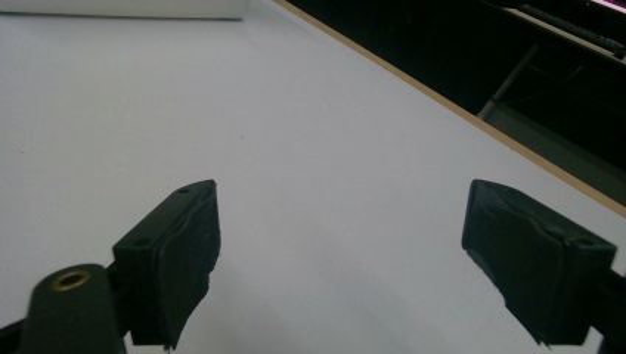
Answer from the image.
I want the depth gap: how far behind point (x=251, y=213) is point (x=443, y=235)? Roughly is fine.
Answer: 0.04 m
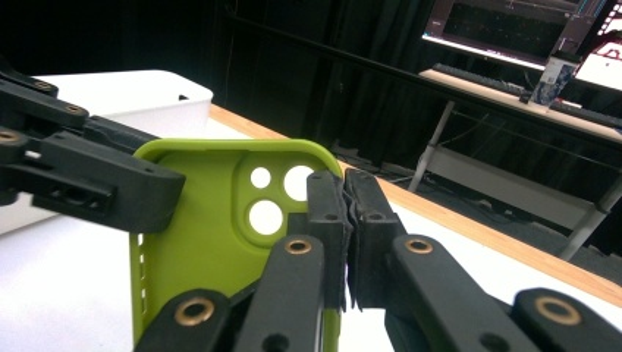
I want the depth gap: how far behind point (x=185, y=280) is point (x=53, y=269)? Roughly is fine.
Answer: 0.13 m
